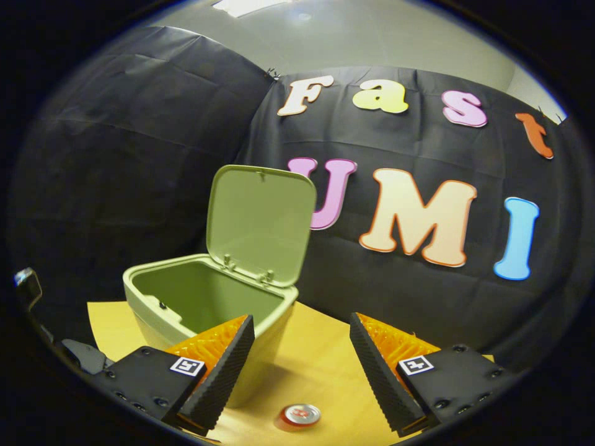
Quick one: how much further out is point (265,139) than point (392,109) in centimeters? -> 35.7
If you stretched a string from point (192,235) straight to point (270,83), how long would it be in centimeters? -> 107.8
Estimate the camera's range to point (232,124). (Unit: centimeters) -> 84.6
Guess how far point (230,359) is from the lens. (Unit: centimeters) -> 7.9
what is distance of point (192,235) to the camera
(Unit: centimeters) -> 83.8
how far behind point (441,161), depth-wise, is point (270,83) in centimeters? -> 42.1
